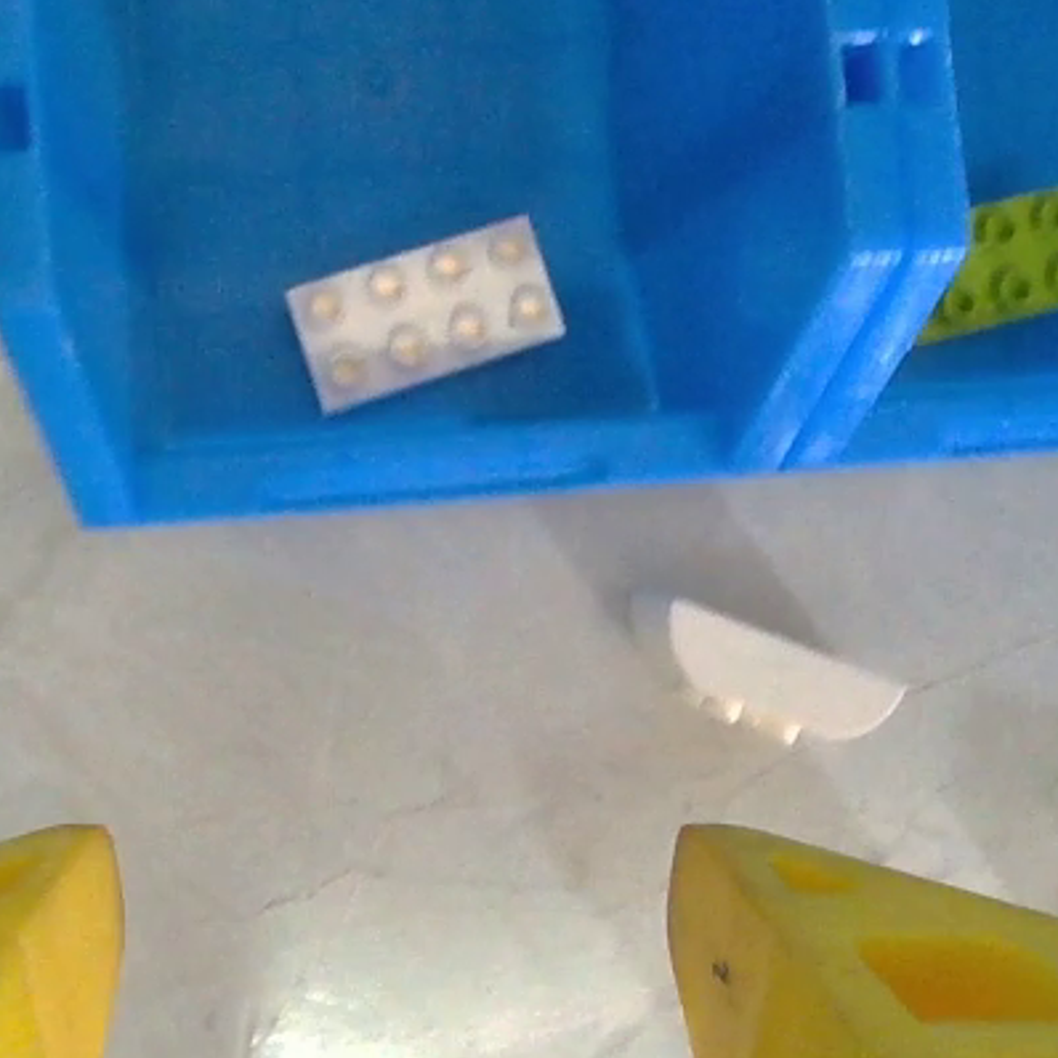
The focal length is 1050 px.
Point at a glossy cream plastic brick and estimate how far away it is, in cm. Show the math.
Pixel: (386, 325)
Edge pixels: (303, 353), (546, 275)
Size in pixels = √((546 − 303)² + (353 − 275)²) = 255 px
Physical size ≈ 6.4 cm
Depth = focal length × physical size ÷ size in pixels = 1050 × 6.4 ÷ 255 = 26.4 cm
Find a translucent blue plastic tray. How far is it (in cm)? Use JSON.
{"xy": [269, 70], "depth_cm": 27.6}
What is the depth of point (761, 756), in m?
0.286
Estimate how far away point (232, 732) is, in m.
0.274
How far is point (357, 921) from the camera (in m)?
0.276
